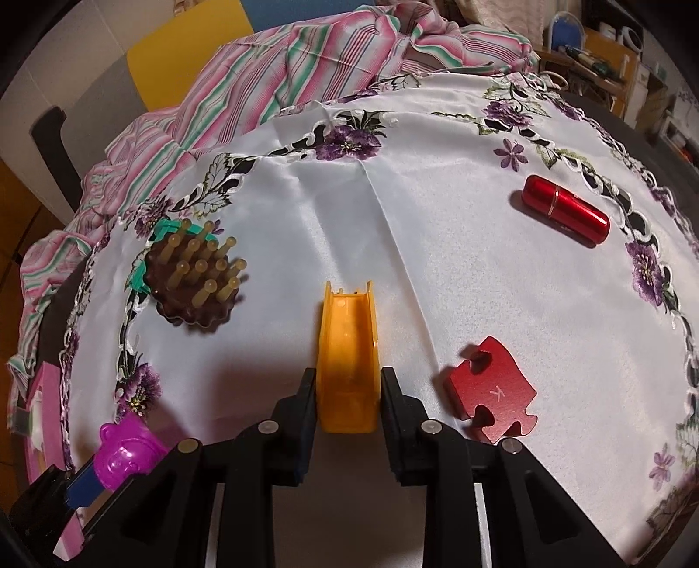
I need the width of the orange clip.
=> Just about 2.5 cm.
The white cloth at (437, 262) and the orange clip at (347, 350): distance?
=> Roughly 7.3 cm in a straight line.
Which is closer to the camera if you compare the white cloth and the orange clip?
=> Going with the orange clip.
